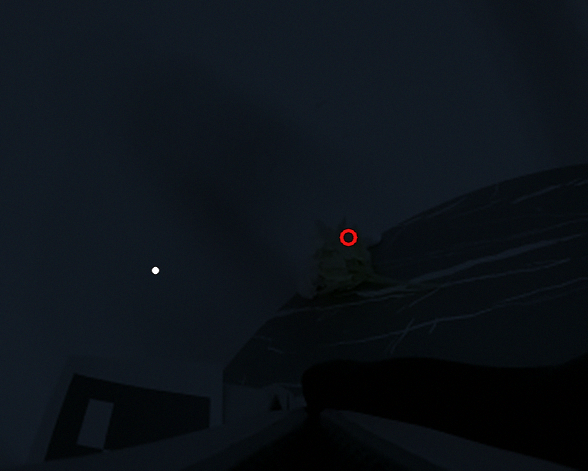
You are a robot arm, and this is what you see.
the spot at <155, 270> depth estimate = 520 mm.
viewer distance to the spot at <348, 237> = 557 mm.
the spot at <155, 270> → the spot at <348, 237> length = 366 mm.
